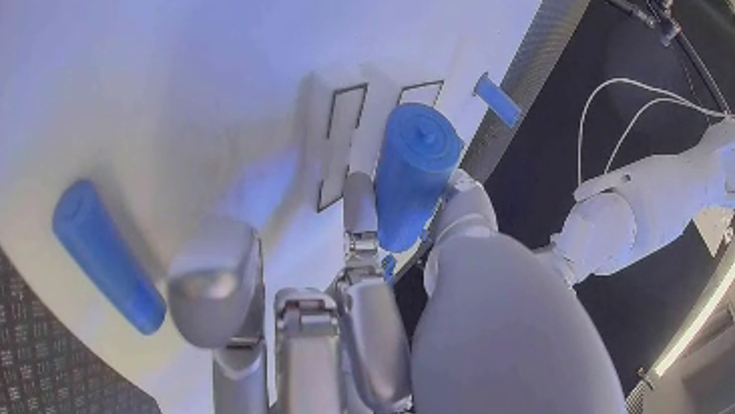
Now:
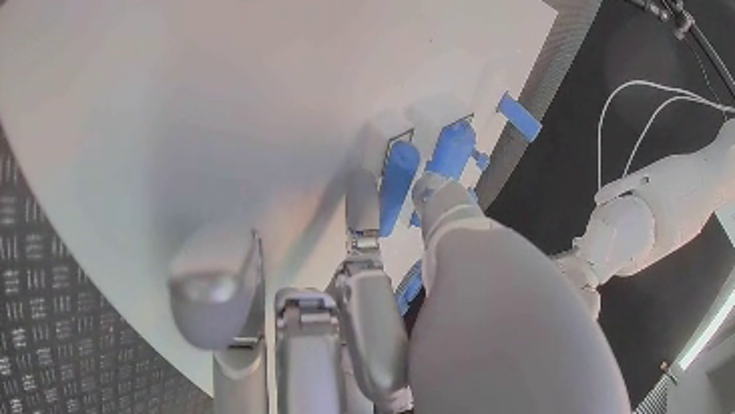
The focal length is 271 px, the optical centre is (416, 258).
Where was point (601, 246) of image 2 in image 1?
[579, 243]
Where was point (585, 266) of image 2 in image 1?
[562, 262]
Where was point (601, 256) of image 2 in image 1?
[579, 253]
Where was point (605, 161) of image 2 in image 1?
[586, 157]
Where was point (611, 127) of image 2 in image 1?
[593, 121]
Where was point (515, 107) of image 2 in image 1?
[496, 93]
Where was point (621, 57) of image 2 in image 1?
[607, 57]
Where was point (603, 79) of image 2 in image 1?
[587, 78]
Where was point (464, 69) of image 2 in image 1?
[440, 37]
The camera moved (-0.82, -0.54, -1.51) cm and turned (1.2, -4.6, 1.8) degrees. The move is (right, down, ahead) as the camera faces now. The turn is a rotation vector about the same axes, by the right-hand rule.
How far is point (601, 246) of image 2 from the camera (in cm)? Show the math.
Same point in image 1: (579, 243)
Lens distortion: too large to triangulate
Depth by eye: about 30.7 cm
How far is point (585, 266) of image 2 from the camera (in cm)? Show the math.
Same point in image 1: (562, 262)
Lens distortion: too large to triangulate
Depth by eye: about 32.3 cm
